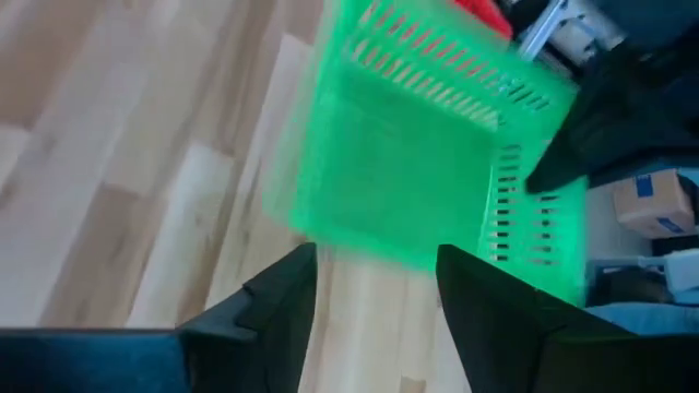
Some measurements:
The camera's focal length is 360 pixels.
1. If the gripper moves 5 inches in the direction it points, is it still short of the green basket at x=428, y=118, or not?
yep
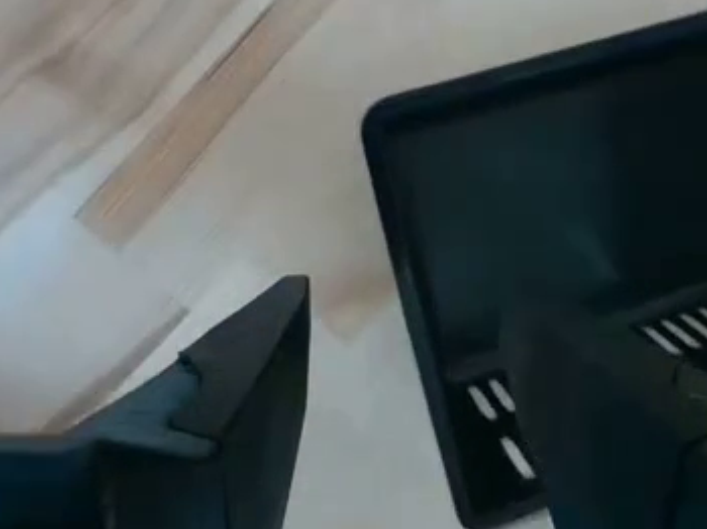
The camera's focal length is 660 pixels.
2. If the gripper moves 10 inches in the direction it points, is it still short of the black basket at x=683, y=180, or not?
nope
